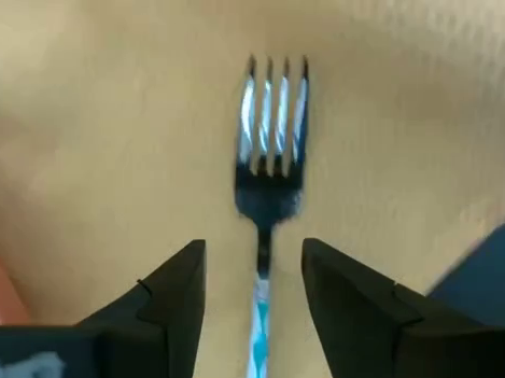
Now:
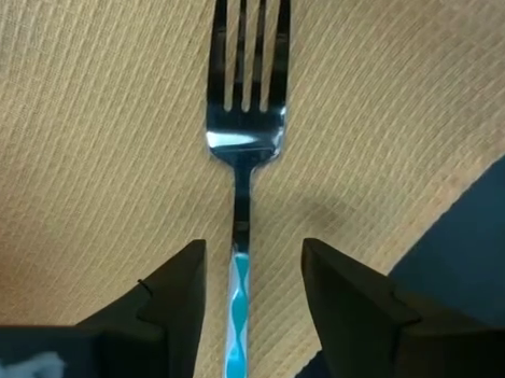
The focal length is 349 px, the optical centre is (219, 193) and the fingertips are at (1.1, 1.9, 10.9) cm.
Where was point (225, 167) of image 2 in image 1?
[251, 225]
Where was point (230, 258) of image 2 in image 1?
[254, 305]
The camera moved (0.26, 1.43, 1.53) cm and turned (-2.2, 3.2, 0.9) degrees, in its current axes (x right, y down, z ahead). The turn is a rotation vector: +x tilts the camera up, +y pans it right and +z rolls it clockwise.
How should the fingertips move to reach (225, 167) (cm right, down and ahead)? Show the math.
In image 1: (251, 225)
Lens distortion: small
Without the rotation = (251, 225) rotated by (2.2, -3.2, -0.9) degrees = (232, 211)
Shift in y = 211 - 167 = 44 px
Pixels from centre = 211 - 193 = 18 px
Depth = (focal length * move down - pixels from centre * move ahead) / shift = (349 * 1.43 - 18 * 1.53) / 44 = (499.07 - 27.54) / 44 = 471.53 / 44 = 10.7 cm
Right of the camera = (x - centre x) * depth / focal length = (225 - 219) * 10.7 / 349 = 0.2 cm
Down from the camera = (y - centre y) * depth / focal length = (167 - 193) * 10.7 / 349 = -0.8 cm
From the fingertips = (right, down, depth) - fingertips = (0.2, -0.8, 10.7) - (1.1, 1.9, 10.9) = (-0.9, -2.7, -0.2) cm
Would closing now pinch that exact spot? no
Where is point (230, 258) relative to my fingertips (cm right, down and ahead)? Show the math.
In image 1: (254, 305)
Lens distortion: small
Without the rotation = (254, 305) rotated by (2.2, -3.2, -0.9) degrees = (236, 290)
Shift in y = 290 - 258 = 32 px
Pixels from centre = 290 - 193 = 97 px
Depth = (focal length * move down - pixels from centre * move ahead) / shift = (349 * 1.43 - 97 * 1.53) / 32 = (499.07 - 148.41) / 32 = 350.66 / 32 = 11.0 cm
Right of the camera = (x - centre x) * depth / focal length = (230 - 219) * 11.0 / 349 = 0.3 cm
Down from the camera = (y - centre y) * depth / focal length = (258 - 193) * 11.0 / 349 = 2.0 cm
From the fingertips = (right, down, depth) - fingertips = (0.3, 2.0, 11.0) - (1.1, 1.9, 10.9) = (-0.8, 0.1, 0.1) cm
Would closing now pinch that exact spot? yes
